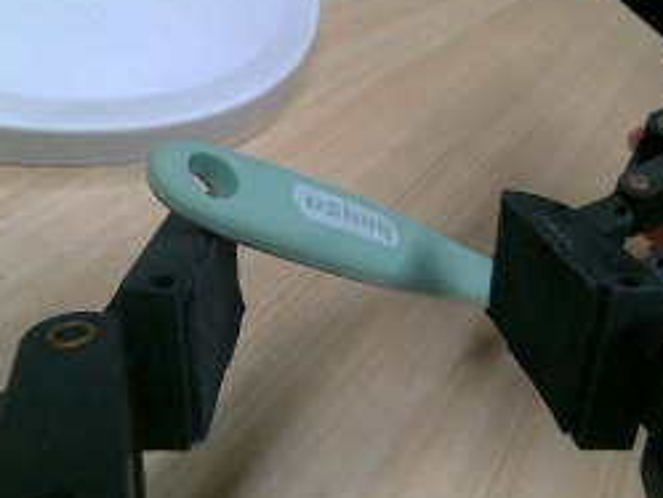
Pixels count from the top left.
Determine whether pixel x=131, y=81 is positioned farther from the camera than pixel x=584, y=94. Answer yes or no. no
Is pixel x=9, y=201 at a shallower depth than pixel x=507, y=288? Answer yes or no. no
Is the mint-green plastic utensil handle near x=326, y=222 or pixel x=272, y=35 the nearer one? the mint-green plastic utensil handle near x=326, y=222
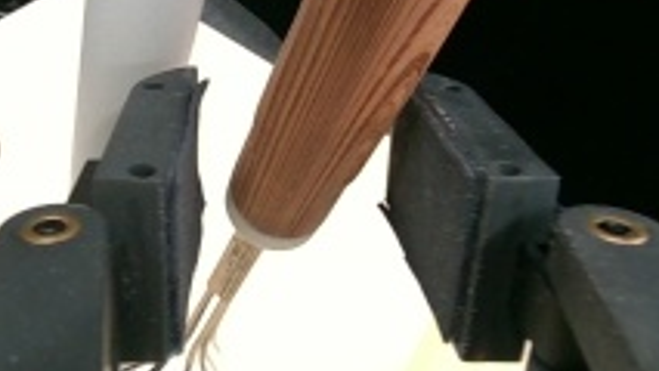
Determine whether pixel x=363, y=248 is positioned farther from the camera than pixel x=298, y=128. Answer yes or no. yes
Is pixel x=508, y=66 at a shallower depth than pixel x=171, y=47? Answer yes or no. no
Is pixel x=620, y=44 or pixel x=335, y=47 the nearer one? pixel x=335, y=47
